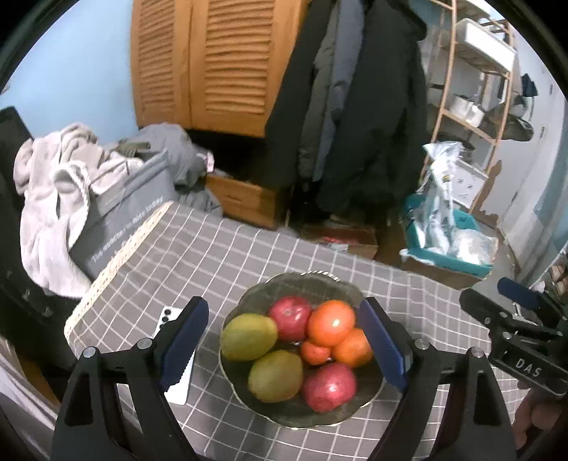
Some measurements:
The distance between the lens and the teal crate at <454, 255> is 51.9cm.
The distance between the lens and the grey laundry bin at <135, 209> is 40.3cm.
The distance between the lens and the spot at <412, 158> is 50.6cm.
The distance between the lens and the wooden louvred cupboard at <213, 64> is 52.5cm.
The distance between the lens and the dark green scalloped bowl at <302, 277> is 38.8cm.
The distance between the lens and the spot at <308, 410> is 23.7cm.
